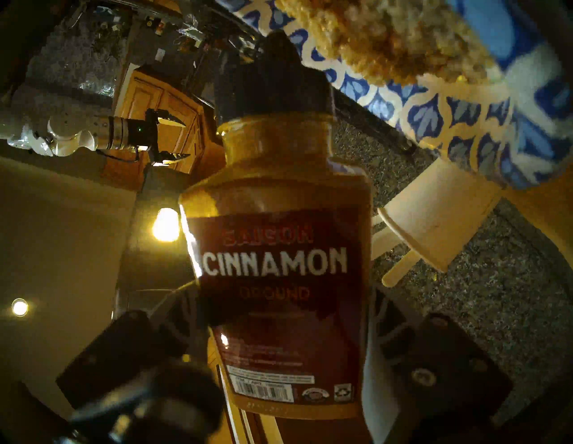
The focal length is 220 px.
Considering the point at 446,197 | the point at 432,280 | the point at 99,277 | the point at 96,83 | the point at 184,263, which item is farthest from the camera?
the point at 96,83

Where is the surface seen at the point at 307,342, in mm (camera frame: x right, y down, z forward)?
(9, 50, 88)

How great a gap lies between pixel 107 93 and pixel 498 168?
323.5 centimetres

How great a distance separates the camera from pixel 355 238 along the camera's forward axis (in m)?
0.079

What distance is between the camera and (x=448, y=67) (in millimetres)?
83

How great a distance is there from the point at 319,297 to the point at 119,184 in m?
2.641

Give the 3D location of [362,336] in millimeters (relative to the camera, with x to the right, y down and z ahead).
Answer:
(33, 48, 88)

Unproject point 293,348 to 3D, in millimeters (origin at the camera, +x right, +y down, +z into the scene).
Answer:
(3, 54, 89)

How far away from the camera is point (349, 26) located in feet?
0.273

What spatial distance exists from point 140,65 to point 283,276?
2.549 meters

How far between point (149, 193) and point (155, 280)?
1.491 feet

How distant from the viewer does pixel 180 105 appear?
66.33 inches

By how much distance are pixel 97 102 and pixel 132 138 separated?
2806 millimetres

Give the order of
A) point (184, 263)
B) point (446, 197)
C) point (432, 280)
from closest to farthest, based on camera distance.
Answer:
point (446, 197) < point (432, 280) < point (184, 263)

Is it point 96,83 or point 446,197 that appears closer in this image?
point 446,197

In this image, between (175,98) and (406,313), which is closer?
(406,313)

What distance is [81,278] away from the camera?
1.484 metres

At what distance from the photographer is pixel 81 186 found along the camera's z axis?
6.091 feet

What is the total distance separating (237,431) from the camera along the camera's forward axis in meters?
0.341

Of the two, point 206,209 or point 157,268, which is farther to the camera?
point 157,268

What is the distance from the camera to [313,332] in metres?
0.087

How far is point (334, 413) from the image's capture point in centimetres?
9.5

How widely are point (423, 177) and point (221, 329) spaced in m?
0.194
